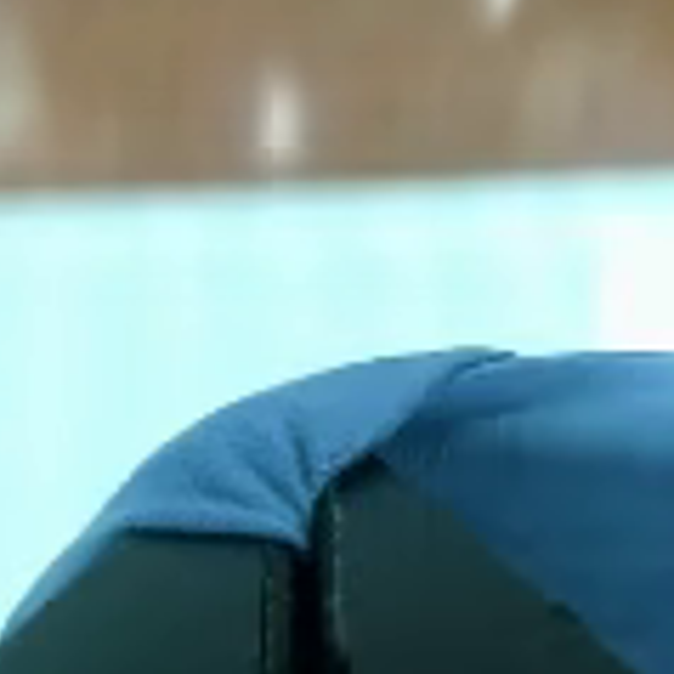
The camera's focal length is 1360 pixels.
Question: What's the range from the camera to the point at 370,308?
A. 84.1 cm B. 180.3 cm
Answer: A

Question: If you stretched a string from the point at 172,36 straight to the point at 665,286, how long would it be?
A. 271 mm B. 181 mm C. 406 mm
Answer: C

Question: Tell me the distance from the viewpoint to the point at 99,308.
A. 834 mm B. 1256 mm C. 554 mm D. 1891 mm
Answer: A

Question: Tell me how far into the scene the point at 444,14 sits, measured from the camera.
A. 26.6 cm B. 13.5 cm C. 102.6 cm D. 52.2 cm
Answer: C

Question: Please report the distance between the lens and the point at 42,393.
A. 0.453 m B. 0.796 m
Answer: B

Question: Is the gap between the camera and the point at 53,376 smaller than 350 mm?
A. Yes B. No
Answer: B

